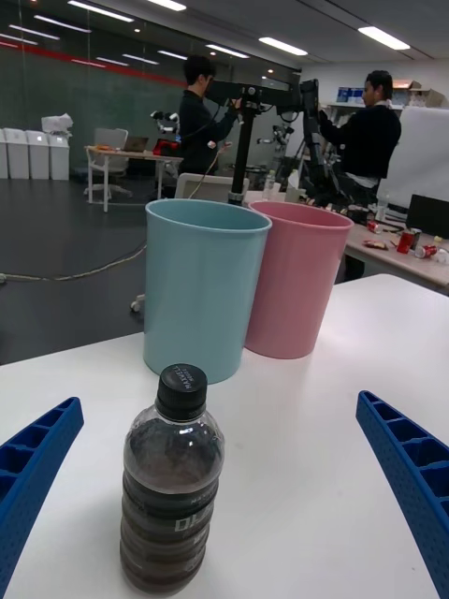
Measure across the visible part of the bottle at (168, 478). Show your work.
Actual span ≈ 6.3 cm
Opposite edges: (122, 476), (218, 481)
Span in pixels = √((218 - 122)² + (481 - 476)²) = 96 px
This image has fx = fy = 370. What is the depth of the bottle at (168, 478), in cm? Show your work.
Depth = focal length × actual span / span in pixels = 370 × 6.3 / 96 = 24.3 cm
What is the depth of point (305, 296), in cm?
54.8
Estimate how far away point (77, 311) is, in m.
2.312
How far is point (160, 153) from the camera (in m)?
4.792
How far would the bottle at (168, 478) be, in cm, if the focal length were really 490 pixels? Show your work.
Depth = focal length × actual span / span in pixels = 490 × 6.3 / 96 = 32.2 cm
